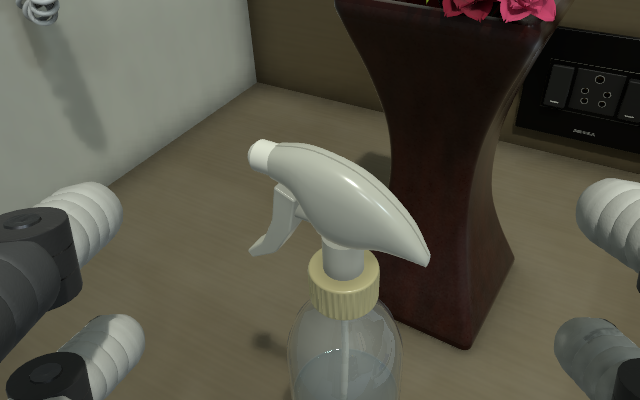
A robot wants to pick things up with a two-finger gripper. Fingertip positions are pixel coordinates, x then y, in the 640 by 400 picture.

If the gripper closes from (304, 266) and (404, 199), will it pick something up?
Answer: Yes

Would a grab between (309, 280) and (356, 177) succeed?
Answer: Yes

